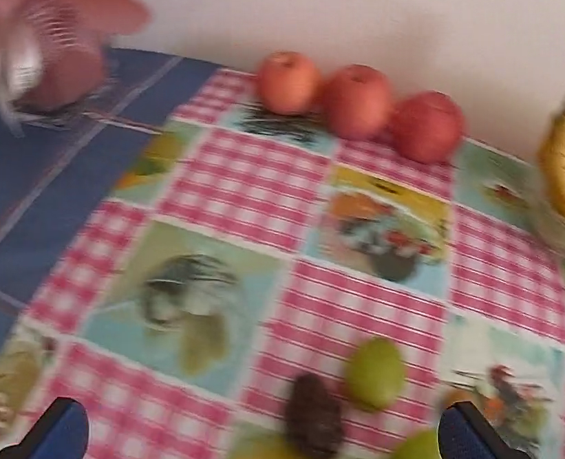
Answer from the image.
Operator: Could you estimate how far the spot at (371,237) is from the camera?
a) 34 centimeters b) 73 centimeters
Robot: a
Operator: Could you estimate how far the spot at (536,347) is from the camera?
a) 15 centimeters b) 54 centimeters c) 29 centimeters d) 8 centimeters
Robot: c
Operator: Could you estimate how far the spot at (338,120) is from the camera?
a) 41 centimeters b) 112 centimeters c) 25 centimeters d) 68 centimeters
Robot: a
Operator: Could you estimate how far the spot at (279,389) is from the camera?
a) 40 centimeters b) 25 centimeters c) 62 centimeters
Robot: b
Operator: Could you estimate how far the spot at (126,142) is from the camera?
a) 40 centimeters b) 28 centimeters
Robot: a
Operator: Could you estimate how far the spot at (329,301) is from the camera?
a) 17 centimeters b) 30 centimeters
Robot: b
